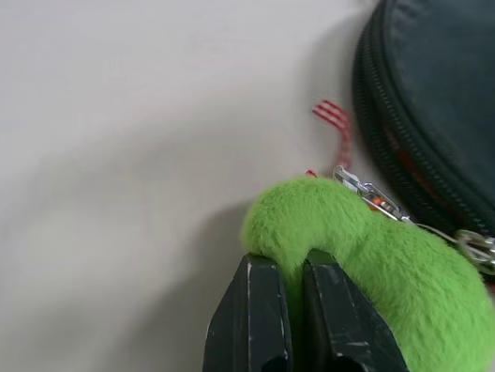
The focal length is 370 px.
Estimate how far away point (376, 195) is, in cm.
11.9
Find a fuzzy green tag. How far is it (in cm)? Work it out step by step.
Pixel: (393, 283)
Endpoints: (250, 208), (491, 360)
Span in the image = √((491 − 250)² + (360 − 208)²) = 285 px
Real span ≈ 6.9 cm
Distance from the camera = focal length × real span / span in the image = 370 × 6.9 / 285 = 9.0 cm
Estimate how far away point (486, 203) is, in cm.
10.3
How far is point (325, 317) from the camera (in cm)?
6.8
